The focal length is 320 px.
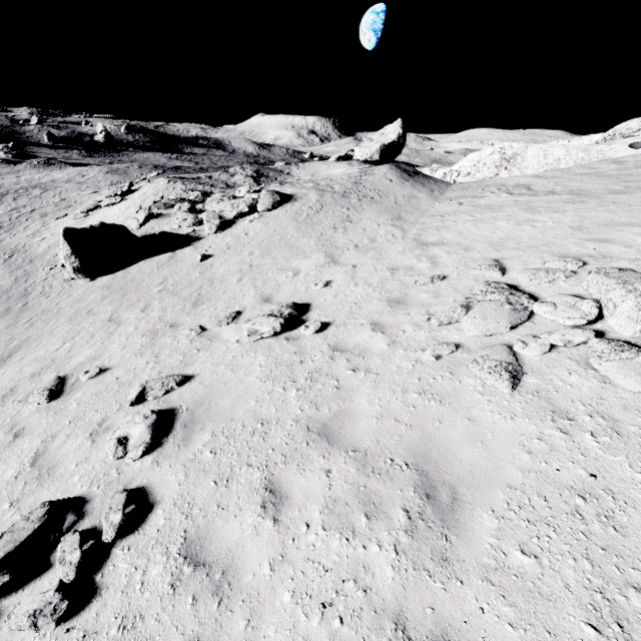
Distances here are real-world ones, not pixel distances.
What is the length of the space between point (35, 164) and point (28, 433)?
53.8m

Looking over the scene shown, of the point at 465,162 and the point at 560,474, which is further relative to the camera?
the point at 465,162

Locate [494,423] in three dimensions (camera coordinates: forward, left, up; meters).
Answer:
(4.35, -2.36, -1.39)

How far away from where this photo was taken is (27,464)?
5.92 metres

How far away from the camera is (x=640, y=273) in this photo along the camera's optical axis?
568cm

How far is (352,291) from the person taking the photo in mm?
9086

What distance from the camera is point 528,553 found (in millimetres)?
3064

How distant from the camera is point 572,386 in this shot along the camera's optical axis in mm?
4543

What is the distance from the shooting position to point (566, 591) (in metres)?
2.78

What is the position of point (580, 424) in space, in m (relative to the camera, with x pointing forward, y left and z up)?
(4.03, -3.27, -1.30)

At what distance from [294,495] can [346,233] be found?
447 inches

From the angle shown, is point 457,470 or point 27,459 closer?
point 457,470

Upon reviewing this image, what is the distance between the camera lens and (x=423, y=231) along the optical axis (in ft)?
40.8

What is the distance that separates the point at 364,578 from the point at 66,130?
4084 inches

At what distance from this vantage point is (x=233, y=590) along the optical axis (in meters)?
3.46

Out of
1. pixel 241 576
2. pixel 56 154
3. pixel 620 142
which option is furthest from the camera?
pixel 56 154

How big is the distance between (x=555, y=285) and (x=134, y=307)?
40.7 ft

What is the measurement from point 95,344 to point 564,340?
37.8ft

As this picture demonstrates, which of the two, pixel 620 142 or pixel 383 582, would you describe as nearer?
pixel 383 582

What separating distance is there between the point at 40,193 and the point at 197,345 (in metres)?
35.1

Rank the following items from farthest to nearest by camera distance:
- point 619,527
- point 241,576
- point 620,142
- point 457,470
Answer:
point 620,142 → point 457,470 → point 241,576 → point 619,527

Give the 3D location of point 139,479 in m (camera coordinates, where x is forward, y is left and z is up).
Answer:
(5.04, 2.84, -2.50)

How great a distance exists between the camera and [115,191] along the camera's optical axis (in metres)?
23.9
